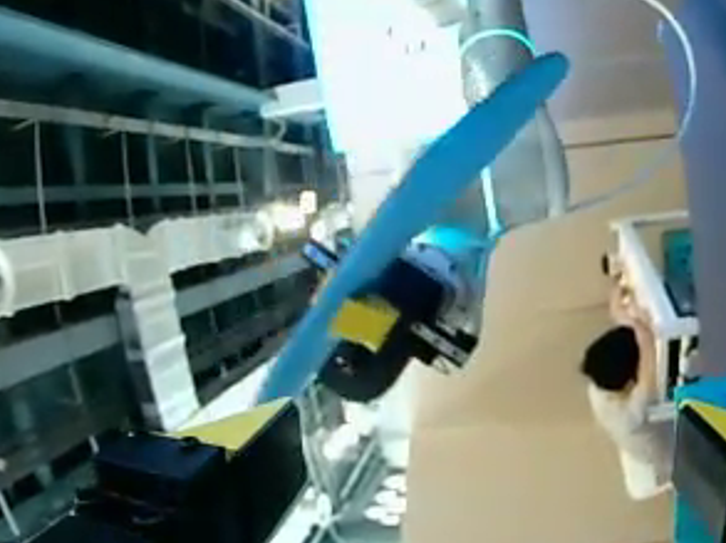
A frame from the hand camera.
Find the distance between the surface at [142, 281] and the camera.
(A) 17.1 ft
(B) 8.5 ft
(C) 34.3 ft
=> (A) 17.1 ft
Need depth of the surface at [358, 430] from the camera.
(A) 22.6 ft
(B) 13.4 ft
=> (A) 22.6 ft
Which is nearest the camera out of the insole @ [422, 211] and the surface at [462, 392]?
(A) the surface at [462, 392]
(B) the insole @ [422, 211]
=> (B) the insole @ [422, 211]
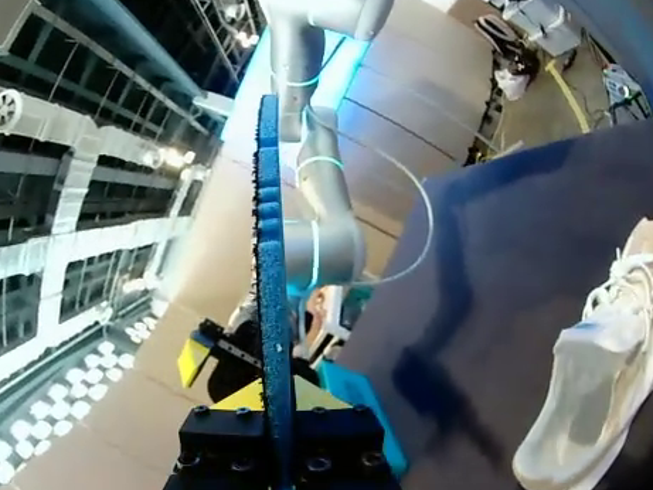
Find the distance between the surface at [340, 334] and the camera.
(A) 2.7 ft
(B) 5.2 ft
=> (B) 5.2 ft
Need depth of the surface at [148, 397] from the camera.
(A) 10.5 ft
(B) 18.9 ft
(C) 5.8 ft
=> (C) 5.8 ft
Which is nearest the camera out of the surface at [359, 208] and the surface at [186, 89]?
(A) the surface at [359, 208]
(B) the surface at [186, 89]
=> (A) the surface at [359, 208]
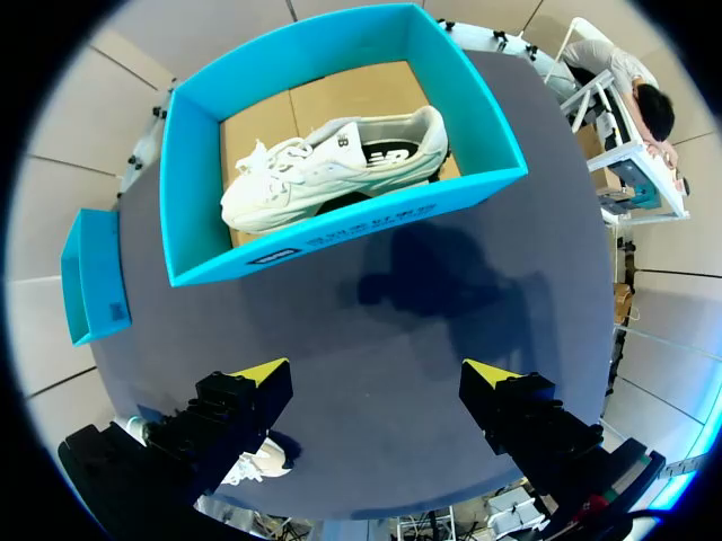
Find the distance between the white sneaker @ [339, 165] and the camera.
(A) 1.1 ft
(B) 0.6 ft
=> (B) 0.6 ft
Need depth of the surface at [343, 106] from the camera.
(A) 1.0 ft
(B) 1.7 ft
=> (A) 1.0 ft
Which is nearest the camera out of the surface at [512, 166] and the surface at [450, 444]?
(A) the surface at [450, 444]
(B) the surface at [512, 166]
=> (B) the surface at [512, 166]
